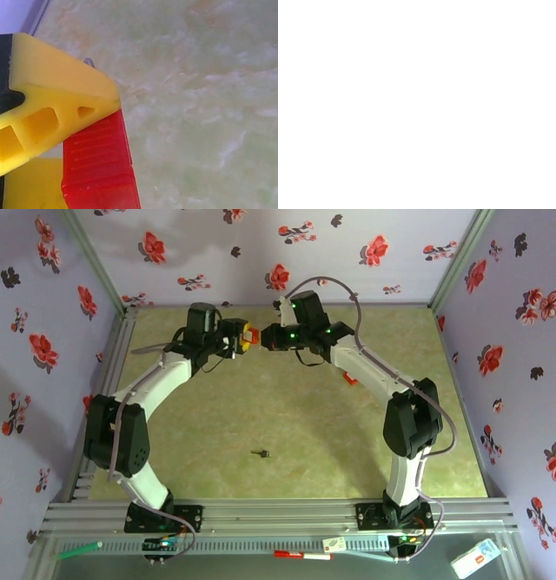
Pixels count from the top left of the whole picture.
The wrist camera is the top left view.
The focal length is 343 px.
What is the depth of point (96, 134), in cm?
10.6
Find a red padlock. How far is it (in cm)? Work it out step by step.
Location: (102, 175)
Endpoints: (62, 193), (135, 179)
Span in the image = sqrt((135 - 62)^2 + (193 - 179)^2) = 74 px
Physical span: about 2.1 cm
Depth = focal length * physical span / span in the image = 343 * 2.1 / 74 = 9.7 cm
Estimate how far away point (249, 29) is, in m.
0.335
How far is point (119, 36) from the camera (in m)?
0.449
